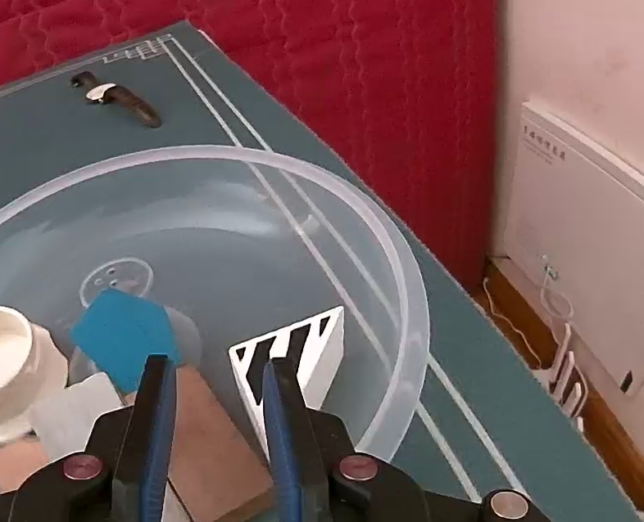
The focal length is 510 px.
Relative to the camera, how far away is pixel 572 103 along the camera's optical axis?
2.300 feet

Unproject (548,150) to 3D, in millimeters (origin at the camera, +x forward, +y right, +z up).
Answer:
(775, 387, 175)

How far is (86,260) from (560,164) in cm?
74.9

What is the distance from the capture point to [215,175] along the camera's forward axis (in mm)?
253

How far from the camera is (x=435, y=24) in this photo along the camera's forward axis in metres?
0.703

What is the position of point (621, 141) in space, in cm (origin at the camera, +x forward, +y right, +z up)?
(63.5, 44.9, 16.4)

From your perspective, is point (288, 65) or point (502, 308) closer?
point (288, 65)

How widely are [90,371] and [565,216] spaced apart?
31.39 inches

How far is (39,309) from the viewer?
0.219 meters

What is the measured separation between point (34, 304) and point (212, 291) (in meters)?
0.093

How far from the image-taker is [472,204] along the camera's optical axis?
3.136ft

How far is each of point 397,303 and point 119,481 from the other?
0.120 meters

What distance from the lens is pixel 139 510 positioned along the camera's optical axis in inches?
2.78

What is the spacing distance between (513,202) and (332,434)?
0.916 metres

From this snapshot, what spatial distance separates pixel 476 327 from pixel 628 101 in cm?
59.3

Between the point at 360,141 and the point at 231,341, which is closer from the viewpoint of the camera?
the point at 231,341

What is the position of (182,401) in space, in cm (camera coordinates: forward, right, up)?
(16.5, -4.7, -4.9)

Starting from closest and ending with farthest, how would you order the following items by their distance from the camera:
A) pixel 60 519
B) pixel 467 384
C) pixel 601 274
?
pixel 60 519
pixel 467 384
pixel 601 274

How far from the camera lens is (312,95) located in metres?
0.690

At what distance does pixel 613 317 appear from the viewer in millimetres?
737

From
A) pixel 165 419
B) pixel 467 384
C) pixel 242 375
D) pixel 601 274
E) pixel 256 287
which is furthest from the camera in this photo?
pixel 601 274

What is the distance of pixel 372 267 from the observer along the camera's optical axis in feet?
0.679

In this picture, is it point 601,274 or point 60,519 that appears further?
point 601,274
